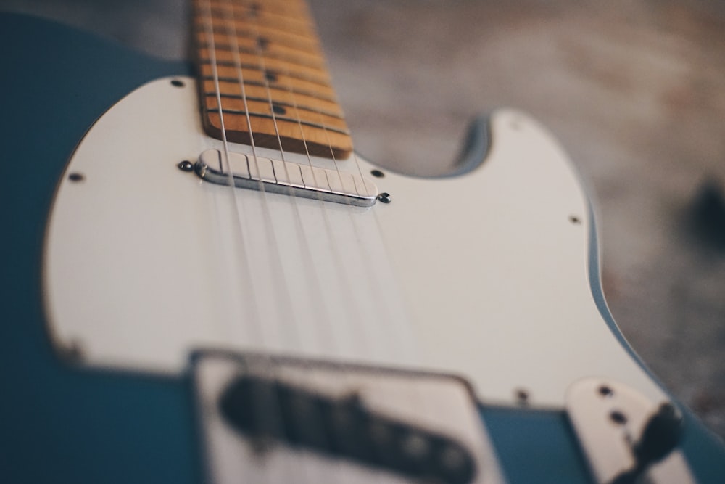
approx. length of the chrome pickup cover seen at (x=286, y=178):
7 centimeters.
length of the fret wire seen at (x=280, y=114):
6 centimeters.
